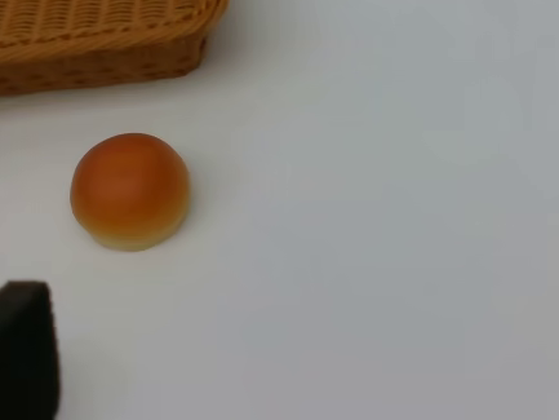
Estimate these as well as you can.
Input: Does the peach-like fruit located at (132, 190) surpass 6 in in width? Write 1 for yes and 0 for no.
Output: 0
